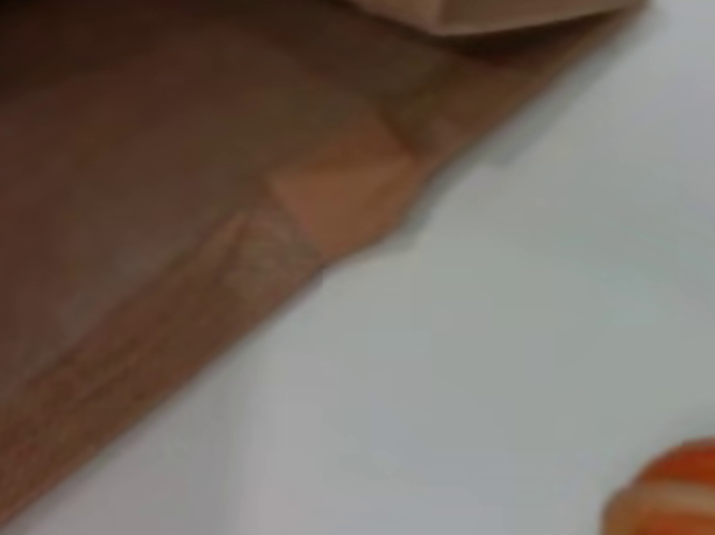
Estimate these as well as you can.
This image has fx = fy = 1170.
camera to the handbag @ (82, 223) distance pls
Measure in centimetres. ~34.3 cm
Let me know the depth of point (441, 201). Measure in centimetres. ~32.5 cm
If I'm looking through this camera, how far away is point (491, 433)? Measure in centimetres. ~28.0 cm
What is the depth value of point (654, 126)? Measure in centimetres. ~32.4 cm
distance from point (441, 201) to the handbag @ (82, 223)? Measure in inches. ~4.1 in
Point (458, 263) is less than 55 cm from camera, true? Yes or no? yes
